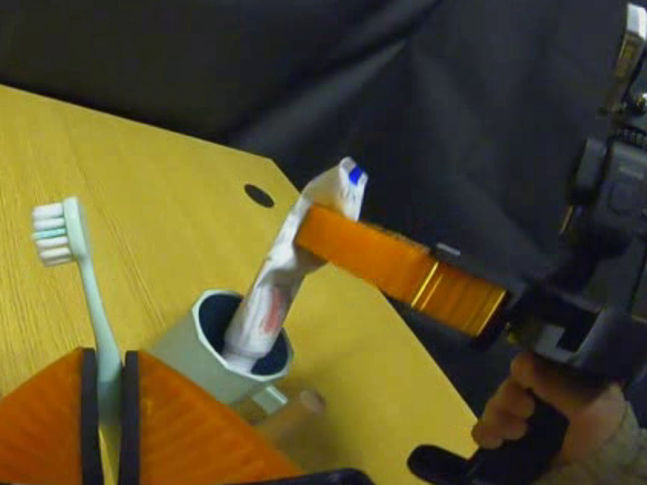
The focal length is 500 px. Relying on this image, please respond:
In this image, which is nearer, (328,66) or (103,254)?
(103,254)

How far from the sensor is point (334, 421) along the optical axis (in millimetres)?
422

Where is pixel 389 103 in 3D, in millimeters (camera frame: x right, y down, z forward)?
(145, -300, 950)

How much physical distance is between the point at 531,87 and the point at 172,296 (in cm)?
73.1

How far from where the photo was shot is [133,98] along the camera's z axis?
63.0 centimetres

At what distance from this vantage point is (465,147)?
0.88m

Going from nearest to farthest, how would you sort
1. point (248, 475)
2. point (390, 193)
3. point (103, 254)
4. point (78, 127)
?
point (248, 475), point (103, 254), point (78, 127), point (390, 193)

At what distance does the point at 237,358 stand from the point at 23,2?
49.4 cm

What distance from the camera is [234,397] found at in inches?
10.47

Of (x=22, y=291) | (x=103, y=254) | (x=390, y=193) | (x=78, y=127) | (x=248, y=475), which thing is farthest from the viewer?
(x=390, y=193)

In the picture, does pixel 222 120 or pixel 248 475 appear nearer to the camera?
pixel 248 475

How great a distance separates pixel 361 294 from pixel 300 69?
16.97 inches

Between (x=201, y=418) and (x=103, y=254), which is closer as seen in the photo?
(x=201, y=418)

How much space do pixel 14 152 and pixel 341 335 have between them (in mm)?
412

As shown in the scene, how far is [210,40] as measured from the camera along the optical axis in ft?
2.05

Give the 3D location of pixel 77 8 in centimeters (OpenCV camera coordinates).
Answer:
(-27.5, -31.7, 46.3)

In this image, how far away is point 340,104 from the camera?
0.88 meters

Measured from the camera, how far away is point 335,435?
0.41 metres

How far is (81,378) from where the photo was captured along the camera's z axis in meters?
0.12

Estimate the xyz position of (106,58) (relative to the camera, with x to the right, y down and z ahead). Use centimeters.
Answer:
(-27.2, -27.2, 54.9)

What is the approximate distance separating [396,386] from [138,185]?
0.39m

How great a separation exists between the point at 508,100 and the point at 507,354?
0.51m

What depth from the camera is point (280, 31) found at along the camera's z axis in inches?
27.29
